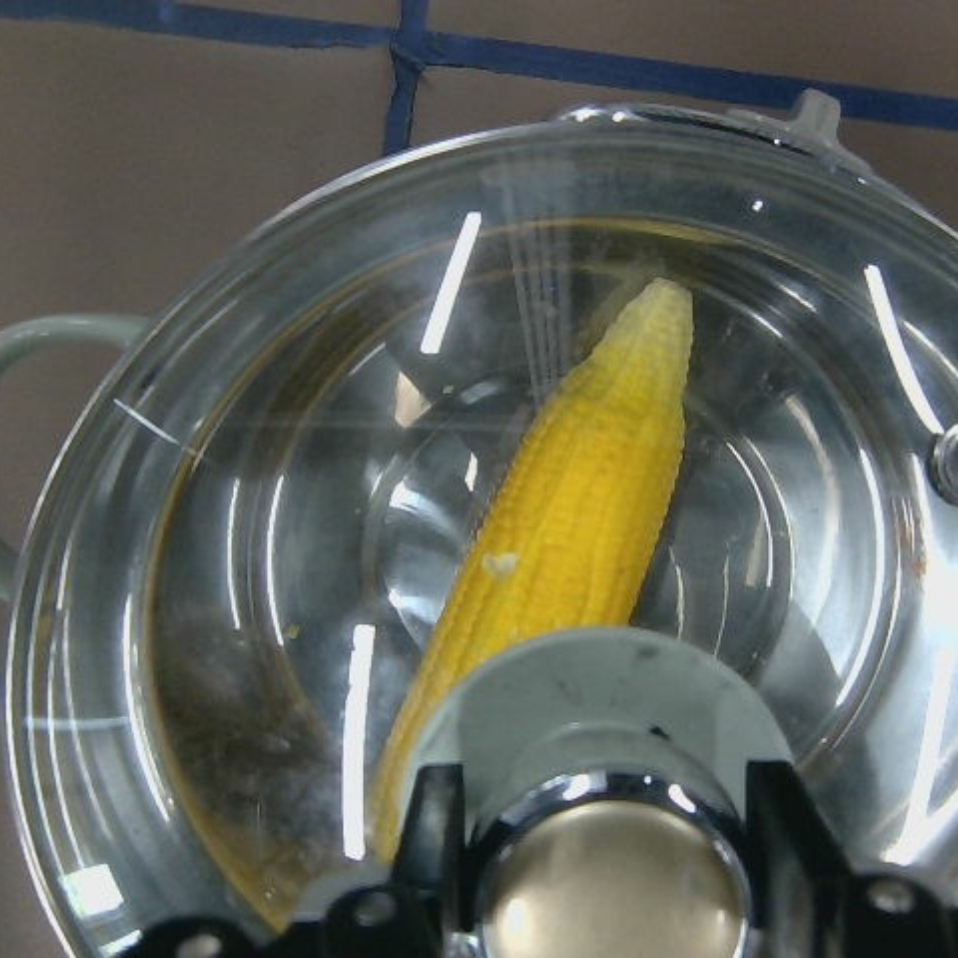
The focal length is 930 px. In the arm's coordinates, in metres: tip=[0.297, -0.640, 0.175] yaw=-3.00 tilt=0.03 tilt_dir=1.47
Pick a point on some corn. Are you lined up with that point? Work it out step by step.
Corn: pixel (559, 557)
Where the gripper would land: (603, 813)
Gap right in the image: about -0.005 m
Gap up in the image: about 0.027 m
Image right, in the arm's axes = (cos(yaw), sin(yaw)) = (cos(-3.00), sin(-3.00)) = (-0.990, -0.141)
Image up, in the arm's axes = (-sin(yaw), cos(yaw)) = (0.141, -0.990)
Move = gap right * image right + gap up * image up = -0.005 * (-0.990, -0.141) + 0.027 * (0.141, -0.990) = (0.009, -0.026) m
Goal = tip + move = (0.297, -0.640) + (0.009, -0.026) = (0.306, -0.666) m
Distance to move = sqrt(0.009^2 + (-0.026)^2) = 0.028 m
Lined up (within 0.02 m)? 0.028 >= 0.02, so no
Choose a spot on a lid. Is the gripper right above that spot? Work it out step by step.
Lid: pixel (915, 539)
Where the gripper would land: (603, 813)
Gap right in the image: about 0.091 m
Gap up in the image: about 0.026 m
Image right, in the arm's axes = (cos(yaw), sin(yaw)) = (cos(-3.00), sin(-3.00)) = (-0.990, -0.141)
Image up, in the arm's axes = (-sin(yaw), cos(yaw)) = (0.141, -0.990)
Move = gap right * image right + gap up * image up = 0.091 * (-0.990, -0.141) + 0.026 * (0.141, -0.990) = (-0.086, -0.039) m
Goal = tip + move = (0.297, -0.640) + (-0.086, -0.039) = (0.211, -0.679) m
Distance to move = sqrt((-0.086)^2 + (-0.039)^2) = 0.094 m
Lined up (within 0.02 m)? 0.094 >= 0.02, so no
